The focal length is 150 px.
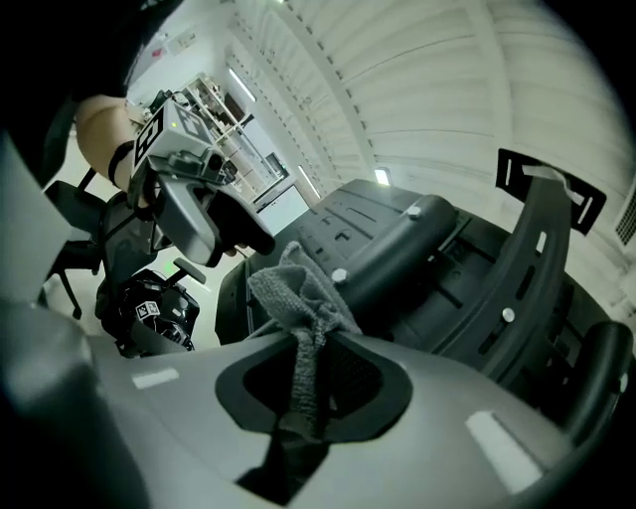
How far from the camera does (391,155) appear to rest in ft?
5.547

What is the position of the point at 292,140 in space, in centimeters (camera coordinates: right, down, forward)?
(-79.6, -345.1, 387.5)

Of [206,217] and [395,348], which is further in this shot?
[206,217]

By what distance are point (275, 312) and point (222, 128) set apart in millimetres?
5232

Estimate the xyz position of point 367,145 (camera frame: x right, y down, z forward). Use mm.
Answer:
(705, -1593, 1858)

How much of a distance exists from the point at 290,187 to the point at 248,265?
1904 millimetres

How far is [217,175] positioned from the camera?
5.86 inches

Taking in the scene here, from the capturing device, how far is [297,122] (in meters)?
2.589

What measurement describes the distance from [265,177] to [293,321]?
507.0 centimetres

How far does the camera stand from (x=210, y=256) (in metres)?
0.083

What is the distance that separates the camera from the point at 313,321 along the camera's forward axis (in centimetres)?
10.0

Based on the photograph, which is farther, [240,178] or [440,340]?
[240,178]

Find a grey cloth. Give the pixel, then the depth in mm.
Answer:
(304, 297), 105 mm

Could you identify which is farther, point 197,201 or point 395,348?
point 197,201

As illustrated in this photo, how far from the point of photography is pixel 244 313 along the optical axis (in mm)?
357

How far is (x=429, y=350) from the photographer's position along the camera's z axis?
92mm

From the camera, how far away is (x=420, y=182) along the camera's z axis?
1580mm

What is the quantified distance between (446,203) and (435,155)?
5.809 ft
